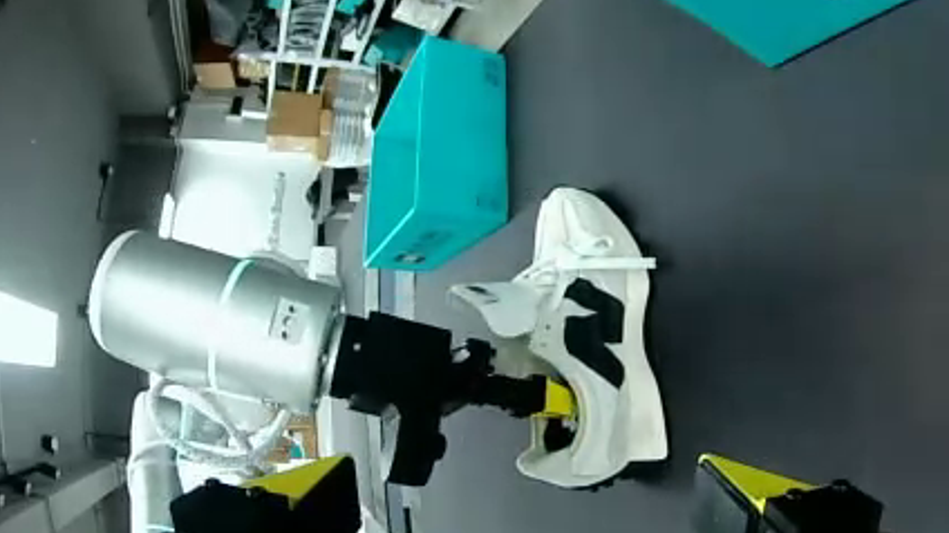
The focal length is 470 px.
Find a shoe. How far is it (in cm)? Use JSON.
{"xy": [583, 290], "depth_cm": 40.1}
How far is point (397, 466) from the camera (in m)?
0.29
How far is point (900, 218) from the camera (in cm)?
21.9
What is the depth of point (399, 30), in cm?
343.9
